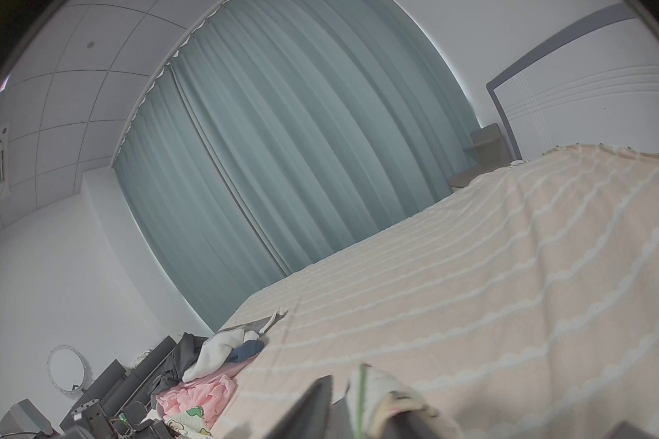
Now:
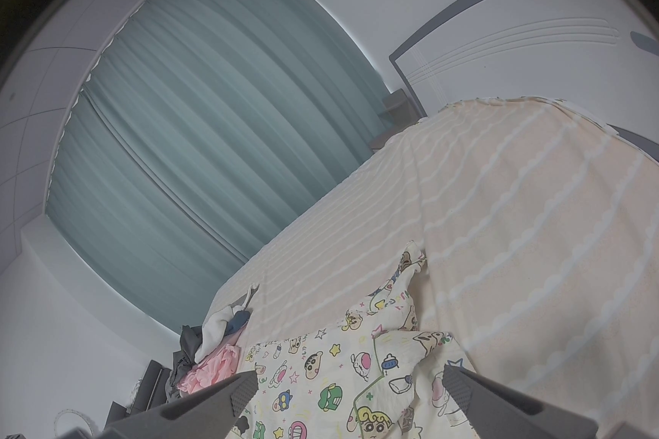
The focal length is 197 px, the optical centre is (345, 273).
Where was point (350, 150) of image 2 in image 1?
[427, 183]
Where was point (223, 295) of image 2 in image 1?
[249, 306]
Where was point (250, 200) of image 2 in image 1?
[308, 213]
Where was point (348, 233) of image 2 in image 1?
[416, 287]
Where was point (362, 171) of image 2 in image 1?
[441, 208]
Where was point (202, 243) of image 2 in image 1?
[250, 243]
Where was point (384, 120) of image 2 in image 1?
[469, 157]
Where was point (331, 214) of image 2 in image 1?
[395, 252]
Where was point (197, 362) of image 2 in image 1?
[185, 381]
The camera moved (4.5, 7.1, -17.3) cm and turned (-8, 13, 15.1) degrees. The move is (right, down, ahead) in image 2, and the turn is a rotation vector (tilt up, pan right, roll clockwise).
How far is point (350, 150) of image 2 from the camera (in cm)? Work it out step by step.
Match in image 1: (427, 183)
Lens distortion: too large to triangulate
Depth ≈ 133.7 cm
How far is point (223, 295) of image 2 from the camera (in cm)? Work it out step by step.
Match in image 1: (249, 306)
Lens distortion: too large to triangulate
Depth ≈ 121.4 cm
